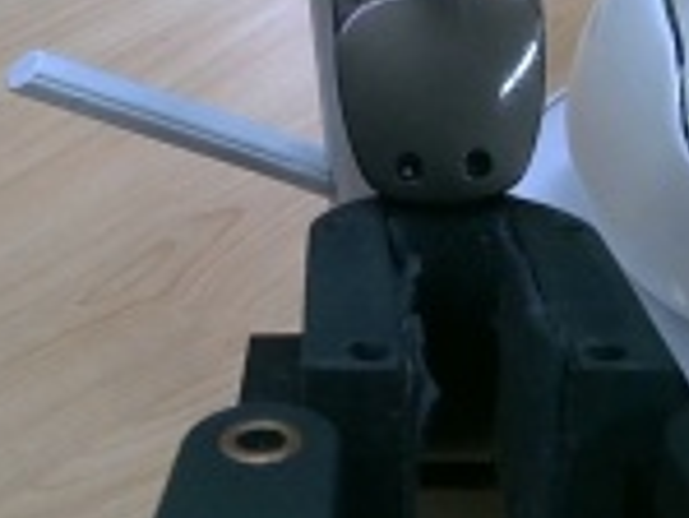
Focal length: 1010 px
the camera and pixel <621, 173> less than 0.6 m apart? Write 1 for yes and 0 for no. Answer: 1
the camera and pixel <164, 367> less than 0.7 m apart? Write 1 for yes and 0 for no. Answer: 1
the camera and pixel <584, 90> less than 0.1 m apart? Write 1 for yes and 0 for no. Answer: 0
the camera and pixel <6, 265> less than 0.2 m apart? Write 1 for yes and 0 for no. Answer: 0
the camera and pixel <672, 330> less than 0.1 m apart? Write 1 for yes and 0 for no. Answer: 0
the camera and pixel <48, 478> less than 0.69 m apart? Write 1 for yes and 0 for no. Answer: 1
